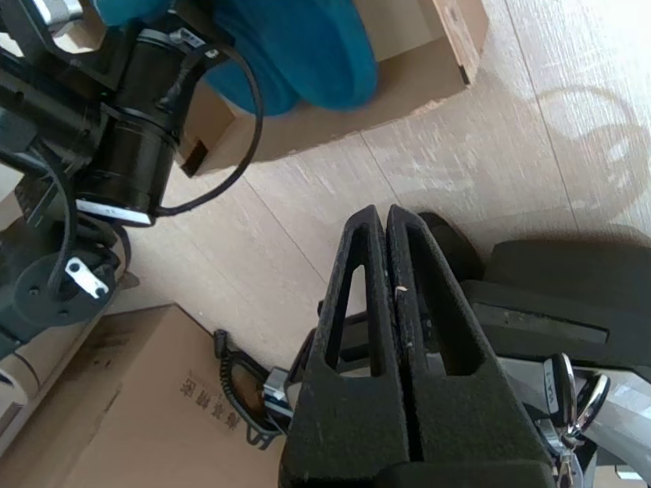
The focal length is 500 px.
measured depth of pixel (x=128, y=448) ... 966 millimeters
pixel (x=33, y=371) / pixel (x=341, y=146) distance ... 616 millimeters
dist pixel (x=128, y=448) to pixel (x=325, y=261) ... 541 millimeters
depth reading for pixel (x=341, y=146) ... 636 millimeters
